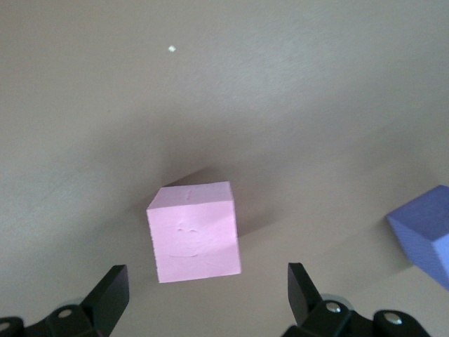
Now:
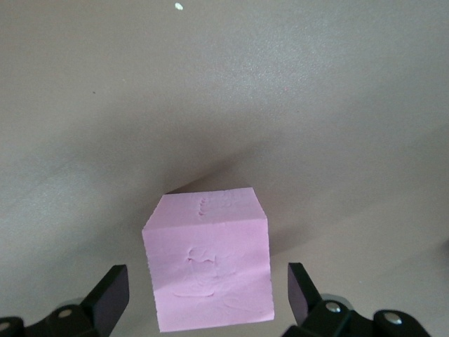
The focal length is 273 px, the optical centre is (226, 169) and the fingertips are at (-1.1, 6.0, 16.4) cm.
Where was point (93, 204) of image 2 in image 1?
[107, 195]
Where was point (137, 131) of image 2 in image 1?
[141, 140]
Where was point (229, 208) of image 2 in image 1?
[209, 195]
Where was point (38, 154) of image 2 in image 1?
[66, 157]
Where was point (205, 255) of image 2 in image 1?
[191, 227]
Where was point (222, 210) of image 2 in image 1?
[203, 196]
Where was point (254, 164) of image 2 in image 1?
[230, 163]
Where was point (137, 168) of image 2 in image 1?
[141, 167]
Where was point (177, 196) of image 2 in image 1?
[171, 188]
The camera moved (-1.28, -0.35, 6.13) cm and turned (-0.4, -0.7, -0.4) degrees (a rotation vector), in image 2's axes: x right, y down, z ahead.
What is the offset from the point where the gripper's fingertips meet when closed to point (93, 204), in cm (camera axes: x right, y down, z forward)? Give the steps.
In image 1: (107, 195)
Lens distortion: small
Corrected for the turn = (107, 195) rotated by (0.4, 0.7, 0.4) degrees = (111, 192)
Parallax in x = 111 − 93 = 18 px
Pixels from centre = 111 − 226 = -115 px
Depth = (focal length × move right − pixels from centre × move ahead) ÷ parallax = (273 × (-1.28) − (-115) × 6.13) ÷ 18 = (-349.44 − (-704.95)) ÷ 18 = 355.51 ÷ 18 = 19.8 cm
Right of the camera = (x − centre x) × depth ÷ focal length = (93 − 226) × 19.8 ÷ 273 = -9.6 cm
Down from the camera = (y − centre y) × depth ÷ focal length = (204 − 169) × 19.8 ÷ 273 = 2.5 cm
From the fingertips = (right, down, depth) − fingertips = (-9.6, 2.5, 19.8) − (-1.1, 6.0, 16.4) = (-8.5, -3.5, 3.4) cm
Would closing now pinch that exact spot? no
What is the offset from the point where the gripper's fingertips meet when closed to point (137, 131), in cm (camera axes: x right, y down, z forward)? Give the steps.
In image 1: (141, 140)
Lens distortion: small
Corrected for the turn = (141, 140) rotated by (0.4, 0.7, 0.4) degrees = (145, 138)
Parallax in x = 145 − 137 = 8 px, too small to triangulate
Estimated depth ≈ 18.0 cm
Right of the camera = (x − centre x) × depth ÷ focal length = (137 − 226) × 18.0 ÷ 273 = -5.9 cm
Down from the camera = (y − centre y) × depth ÷ focal length = (131 − 169) × 18.0 ÷ 273 = -2.5 cm
From the fingertips = (right, down, depth) − fingertips = (-5.9, -2.5, 18.0) − (-1.1, 6.0, 16.4) = (-4.8, -8.5, 1.6) cm
Would closing now pinch that exact spot? no
